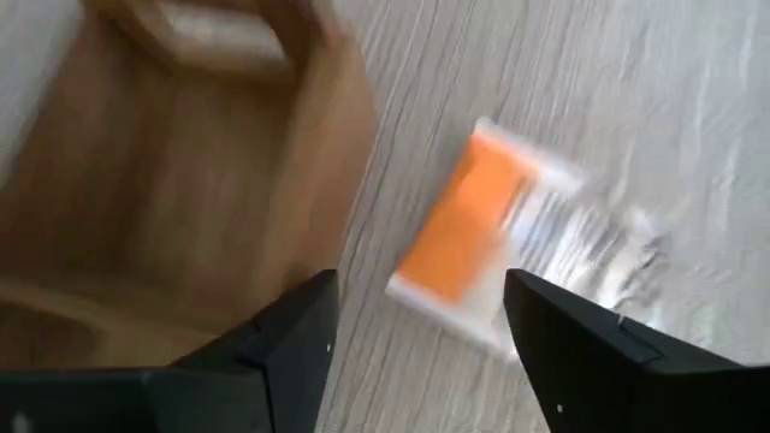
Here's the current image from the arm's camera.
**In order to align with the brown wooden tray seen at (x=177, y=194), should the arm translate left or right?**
left

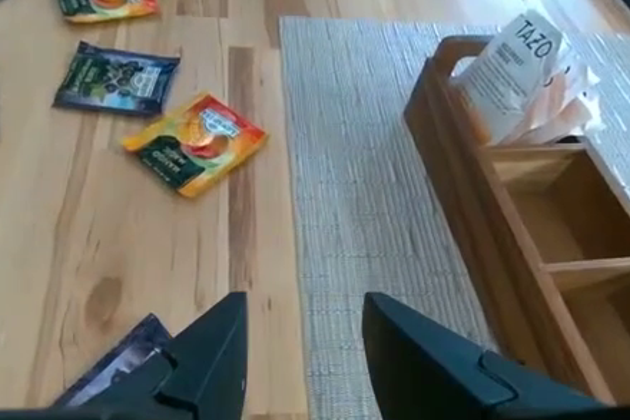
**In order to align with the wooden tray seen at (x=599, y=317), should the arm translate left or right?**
right

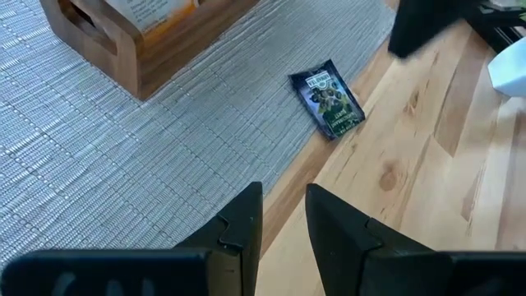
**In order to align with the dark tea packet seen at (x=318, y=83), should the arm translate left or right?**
right

